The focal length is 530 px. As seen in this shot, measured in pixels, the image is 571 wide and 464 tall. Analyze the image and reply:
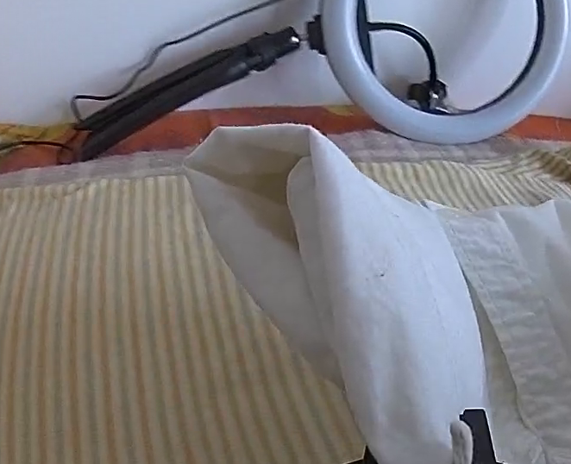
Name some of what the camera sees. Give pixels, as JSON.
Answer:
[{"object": "ring light", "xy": [450, 17]}]

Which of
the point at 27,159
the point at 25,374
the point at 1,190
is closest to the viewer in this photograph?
the point at 25,374

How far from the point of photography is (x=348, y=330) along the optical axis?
0.10m

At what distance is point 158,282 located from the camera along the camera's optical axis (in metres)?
0.31

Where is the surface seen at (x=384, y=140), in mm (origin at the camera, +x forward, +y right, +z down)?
(472, 87, -84)

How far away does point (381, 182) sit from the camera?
1.349 feet

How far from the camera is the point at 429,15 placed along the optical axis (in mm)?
494

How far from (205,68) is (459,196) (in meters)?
0.24

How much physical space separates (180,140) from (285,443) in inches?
11.82

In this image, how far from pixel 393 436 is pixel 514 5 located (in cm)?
54.3

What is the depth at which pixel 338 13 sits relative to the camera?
1.421ft

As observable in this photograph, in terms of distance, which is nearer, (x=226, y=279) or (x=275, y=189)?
(x=275, y=189)

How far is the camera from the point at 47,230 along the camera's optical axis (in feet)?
1.14

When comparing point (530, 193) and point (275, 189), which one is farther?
point (530, 193)

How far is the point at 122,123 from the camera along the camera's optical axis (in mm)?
430

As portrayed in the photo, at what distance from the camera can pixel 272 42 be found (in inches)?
17.51

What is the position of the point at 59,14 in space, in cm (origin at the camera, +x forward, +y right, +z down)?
(41.5, -21.1, -19.2)

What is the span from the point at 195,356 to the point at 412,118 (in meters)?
0.31
